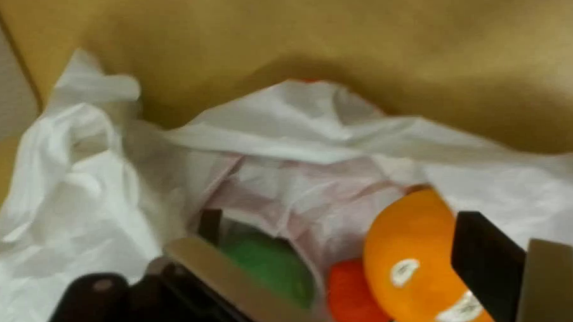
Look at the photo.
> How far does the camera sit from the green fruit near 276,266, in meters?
The depth is 0.275 meters.
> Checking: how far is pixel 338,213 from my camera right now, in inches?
10.9 inches, roughly.
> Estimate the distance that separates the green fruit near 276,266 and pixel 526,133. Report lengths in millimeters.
Around 151 millimeters.
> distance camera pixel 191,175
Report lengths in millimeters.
Roughly 286 millimeters from the viewpoint.
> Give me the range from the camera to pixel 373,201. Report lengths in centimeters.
I'd say 26.6 centimeters.
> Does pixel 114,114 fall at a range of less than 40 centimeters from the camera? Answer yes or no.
yes
